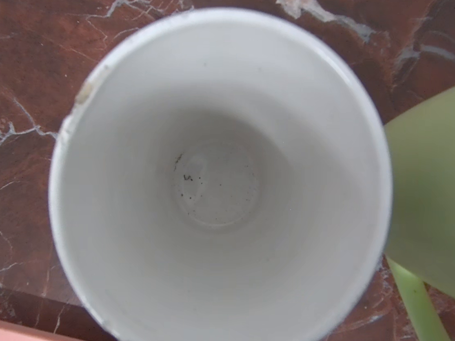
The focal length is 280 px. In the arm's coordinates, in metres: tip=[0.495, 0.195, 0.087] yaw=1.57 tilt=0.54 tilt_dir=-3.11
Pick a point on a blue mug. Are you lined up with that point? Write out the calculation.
Blue mug: pixel (219, 186)
Spot straight below the gripper: (209, 328)
Error right in the picture ≈ 0.004 m
Error up in the picture ≈ 0.047 m
Picture right, in the arm's axes = (cos(yaw), sin(yaw)) = (cos(1.57), sin(1.57)) = (0.001, 1.000)
Picture up, in the arm's axes = (-sin(yaw), cos(yaw)) = (-1.000, 0.001)
Move = error right × picture right + error up × picture up = 0.004 × (0.001, 1.000) + 0.047 × (-1.000, 0.001) = (-0.047, 0.004) m
Goal = tip + move = (0.495, 0.195) + (-0.047, 0.004) = (0.448, 0.199) m
Length of the move = √((-0.047)² + 0.004²) = 0.047 m
Lined up (within 0.02 m)? 0.047 ≥ 0.02, so no
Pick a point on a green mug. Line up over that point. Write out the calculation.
Green mug: pixel (445, 199)
Spot straight below the gripper: (209, 328)
Error right in the picture ≈ 0.069 m
Error up in the picture ≈ 0.041 m
Picture right, in the arm's axes = (cos(yaw), sin(yaw)) = (cos(1.57), sin(1.57)) = (0.001, 1.000)
Picture up, in the arm's axes = (-sin(yaw), cos(yaw)) = (-1.000, 0.001)
Move = error right × picture right + error up × picture up = 0.069 × (0.001, 1.000) + 0.041 × (-1.000, 0.001) = (-0.041, 0.069) m
Goal = tip + move = (0.495, 0.195) + (-0.041, 0.069) = (0.454, 0.264) m
Length of the move = √((-0.041)² + 0.069²) = 0.080 m
Lined up already (within 0.02 m)? 0.080 ≥ 0.02, so no
